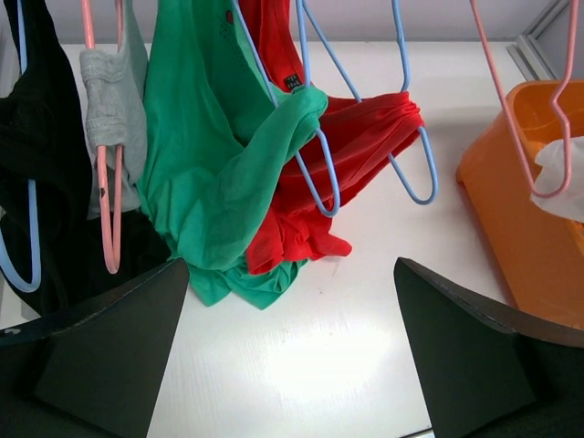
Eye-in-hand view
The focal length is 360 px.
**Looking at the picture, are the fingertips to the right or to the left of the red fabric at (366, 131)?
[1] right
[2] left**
[2] left

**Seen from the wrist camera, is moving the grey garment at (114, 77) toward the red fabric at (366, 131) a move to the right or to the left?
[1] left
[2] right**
[2] right

